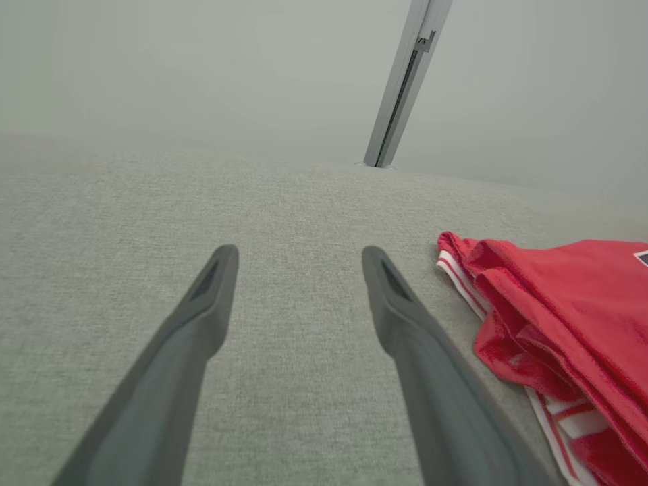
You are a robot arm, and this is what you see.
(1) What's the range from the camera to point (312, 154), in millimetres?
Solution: The camera is 688 millimetres from point (312, 154).
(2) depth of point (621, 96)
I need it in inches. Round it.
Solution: Somewhere near 27 inches.
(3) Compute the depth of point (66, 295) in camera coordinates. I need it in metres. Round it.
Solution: Somewhere near 0.17 metres.
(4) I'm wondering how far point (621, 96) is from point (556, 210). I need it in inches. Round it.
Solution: Looks like 21 inches.
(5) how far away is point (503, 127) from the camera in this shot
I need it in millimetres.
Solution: Close to 702 millimetres.
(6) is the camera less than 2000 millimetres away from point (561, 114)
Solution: yes
